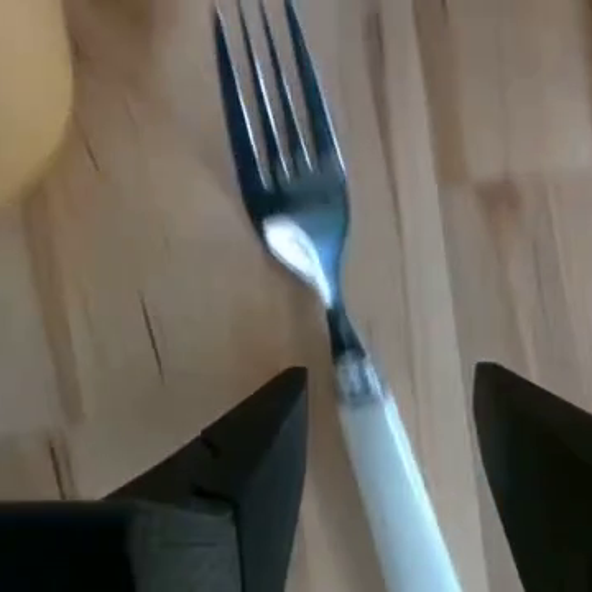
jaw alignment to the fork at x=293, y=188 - Left by 0.9 in, then up by 1.4 in.
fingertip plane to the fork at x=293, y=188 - 1.1 in.
